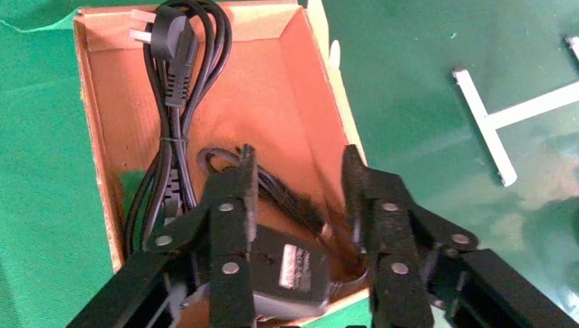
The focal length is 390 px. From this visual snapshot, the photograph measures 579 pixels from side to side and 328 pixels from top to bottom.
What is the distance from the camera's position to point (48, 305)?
0.254 m

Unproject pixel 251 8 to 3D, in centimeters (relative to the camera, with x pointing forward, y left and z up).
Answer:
(31.4, 3.1, 12.7)

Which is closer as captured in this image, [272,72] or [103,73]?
[103,73]

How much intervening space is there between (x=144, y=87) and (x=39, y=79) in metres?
0.076

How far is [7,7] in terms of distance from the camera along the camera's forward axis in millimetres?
283

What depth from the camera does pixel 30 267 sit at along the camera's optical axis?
25.5 centimetres

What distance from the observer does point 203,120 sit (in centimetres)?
32.9

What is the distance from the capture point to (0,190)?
0.843ft

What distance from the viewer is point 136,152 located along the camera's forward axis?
302 millimetres

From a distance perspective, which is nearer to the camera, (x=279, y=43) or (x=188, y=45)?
(x=188, y=45)

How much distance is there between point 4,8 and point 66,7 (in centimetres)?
4.2

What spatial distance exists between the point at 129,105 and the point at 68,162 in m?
0.062

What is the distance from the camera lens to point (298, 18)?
345 mm

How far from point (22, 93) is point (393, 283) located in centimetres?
29.7

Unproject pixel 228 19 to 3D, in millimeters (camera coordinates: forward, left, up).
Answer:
(295, 47, 111)

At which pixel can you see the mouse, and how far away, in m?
(285, 269), 0.267 m

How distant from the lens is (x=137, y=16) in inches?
10.52

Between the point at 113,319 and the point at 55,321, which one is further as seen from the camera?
the point at 55,321

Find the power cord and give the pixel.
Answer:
(174,109)

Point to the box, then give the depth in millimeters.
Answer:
[285, 82], 373 millimeters
